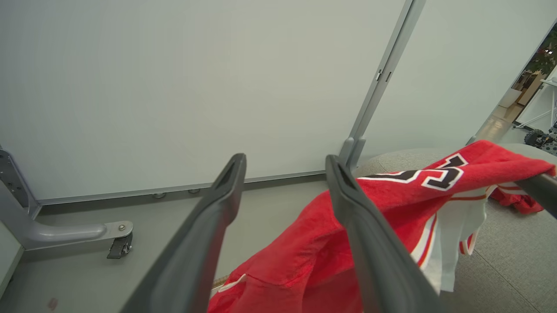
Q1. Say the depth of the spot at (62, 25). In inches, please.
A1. Approximately 13.5 in.

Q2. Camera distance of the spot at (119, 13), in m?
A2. Approximately 0.367 m.

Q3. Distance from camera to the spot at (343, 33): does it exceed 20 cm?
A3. Yep.

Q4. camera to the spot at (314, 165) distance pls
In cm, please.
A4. Approximately 83.5 cm.

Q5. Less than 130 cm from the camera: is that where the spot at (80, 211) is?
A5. Yep.

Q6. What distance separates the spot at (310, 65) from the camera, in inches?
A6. Approximately 22.9 in.

